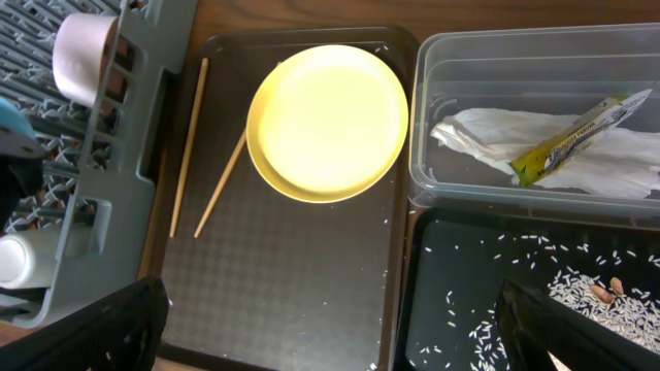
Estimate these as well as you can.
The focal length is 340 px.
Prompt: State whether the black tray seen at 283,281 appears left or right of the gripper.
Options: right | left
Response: left

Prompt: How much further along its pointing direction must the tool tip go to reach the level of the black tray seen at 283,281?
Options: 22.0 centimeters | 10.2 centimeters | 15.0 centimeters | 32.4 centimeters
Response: 22.0 centimeters

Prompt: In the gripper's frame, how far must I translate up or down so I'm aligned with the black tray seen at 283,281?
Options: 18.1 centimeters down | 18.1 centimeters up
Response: 18.1 centimeters down

